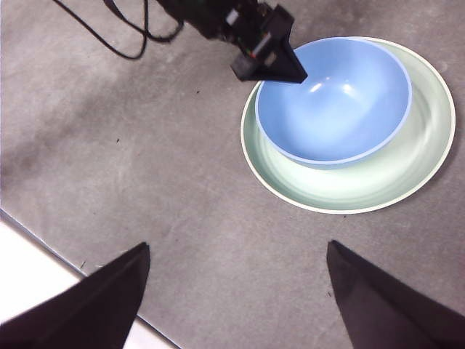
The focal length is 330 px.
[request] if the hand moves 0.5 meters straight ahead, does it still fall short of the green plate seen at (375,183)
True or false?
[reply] False
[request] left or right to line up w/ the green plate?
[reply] right
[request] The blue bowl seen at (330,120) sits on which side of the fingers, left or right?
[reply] right
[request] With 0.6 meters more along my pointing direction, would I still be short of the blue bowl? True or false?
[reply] False
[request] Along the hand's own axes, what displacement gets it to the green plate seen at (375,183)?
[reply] 0.129 meters right; 0.050 meters down; 0.183 meters forward
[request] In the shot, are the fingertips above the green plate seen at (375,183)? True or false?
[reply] False
